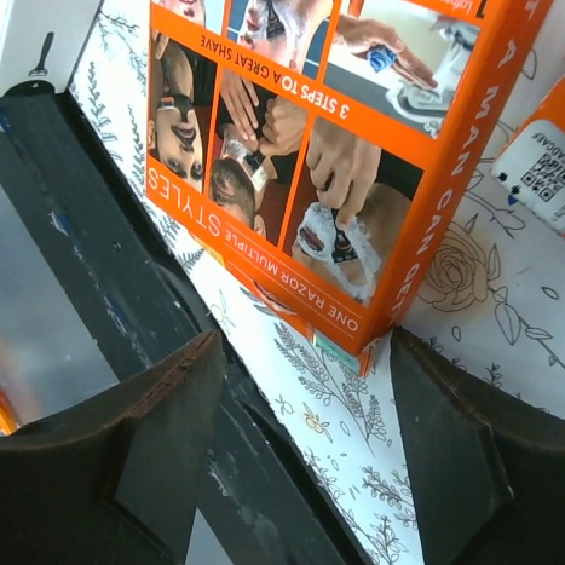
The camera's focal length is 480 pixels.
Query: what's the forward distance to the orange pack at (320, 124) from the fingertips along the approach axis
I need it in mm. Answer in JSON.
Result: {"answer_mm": 16}
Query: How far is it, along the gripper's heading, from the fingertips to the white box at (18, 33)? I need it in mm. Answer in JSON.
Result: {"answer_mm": 103}
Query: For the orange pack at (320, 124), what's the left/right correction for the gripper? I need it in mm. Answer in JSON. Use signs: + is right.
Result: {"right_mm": 3}
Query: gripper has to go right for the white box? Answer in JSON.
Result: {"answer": false}
